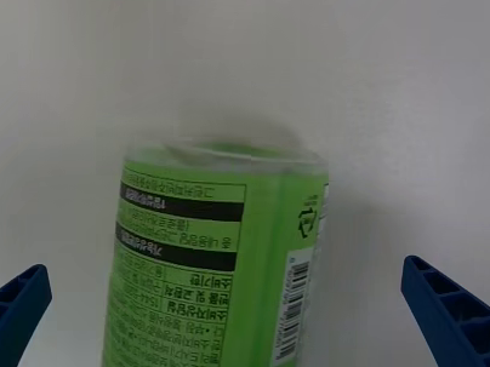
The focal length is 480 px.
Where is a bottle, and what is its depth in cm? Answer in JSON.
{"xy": [214, 332], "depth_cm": 12.2}
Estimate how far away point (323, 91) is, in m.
0.170
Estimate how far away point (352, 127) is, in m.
0.169
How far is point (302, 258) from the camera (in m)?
0.130
